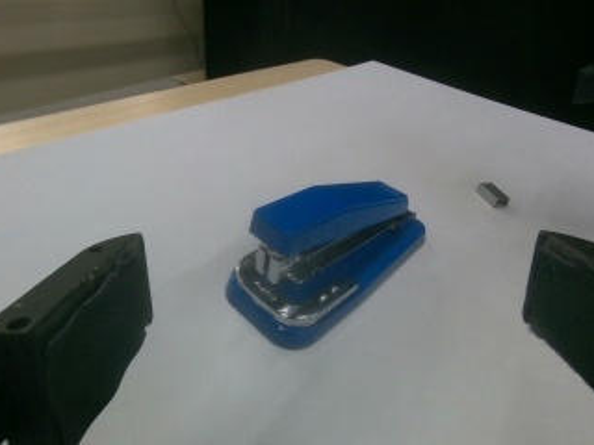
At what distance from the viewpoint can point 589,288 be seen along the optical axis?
2.86 inches

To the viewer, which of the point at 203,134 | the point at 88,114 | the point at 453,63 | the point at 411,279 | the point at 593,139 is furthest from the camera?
the point at 453,63

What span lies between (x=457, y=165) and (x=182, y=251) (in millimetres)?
259

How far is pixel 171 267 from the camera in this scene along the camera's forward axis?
22.2 cm

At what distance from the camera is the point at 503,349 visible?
0.671 ft

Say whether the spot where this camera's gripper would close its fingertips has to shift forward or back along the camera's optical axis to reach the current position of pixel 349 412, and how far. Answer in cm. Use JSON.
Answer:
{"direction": "forward", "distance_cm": 5.5}

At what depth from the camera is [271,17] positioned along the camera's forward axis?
111.8 cm

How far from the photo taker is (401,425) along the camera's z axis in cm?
16.6

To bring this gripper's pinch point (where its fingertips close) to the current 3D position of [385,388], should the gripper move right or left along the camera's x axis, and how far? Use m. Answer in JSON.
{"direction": "right", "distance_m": 0.030}

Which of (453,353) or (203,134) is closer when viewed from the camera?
(453,353)

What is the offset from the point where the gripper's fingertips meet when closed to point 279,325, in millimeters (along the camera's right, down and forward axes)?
(-18, 42, 76)

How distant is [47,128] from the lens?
1.229ft

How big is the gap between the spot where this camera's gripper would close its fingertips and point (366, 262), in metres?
0.120

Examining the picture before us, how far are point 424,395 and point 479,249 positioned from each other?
0.127m

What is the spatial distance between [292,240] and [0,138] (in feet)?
1.074

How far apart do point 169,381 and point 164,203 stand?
13.3cm

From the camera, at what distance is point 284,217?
17.6 cm

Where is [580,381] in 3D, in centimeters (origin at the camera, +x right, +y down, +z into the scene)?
(13.7, 7.7, 19.4)

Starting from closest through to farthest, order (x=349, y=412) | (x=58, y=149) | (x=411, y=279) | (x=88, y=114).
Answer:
(x=349, y=412) < (x=411, y=279) < (x=58, y=149) < (x=88, y=114)

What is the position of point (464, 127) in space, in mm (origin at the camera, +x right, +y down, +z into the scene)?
(186, -106, 445)

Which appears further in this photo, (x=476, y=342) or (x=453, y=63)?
(x=453, y=63)

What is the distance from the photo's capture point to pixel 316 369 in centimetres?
18.3

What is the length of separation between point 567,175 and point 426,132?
136mm

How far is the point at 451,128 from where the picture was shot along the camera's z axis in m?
0.434

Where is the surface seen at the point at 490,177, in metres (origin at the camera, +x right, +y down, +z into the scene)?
(0.171, -0.040, 0.355)

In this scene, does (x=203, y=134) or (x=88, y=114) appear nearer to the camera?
(x=203, y=134)
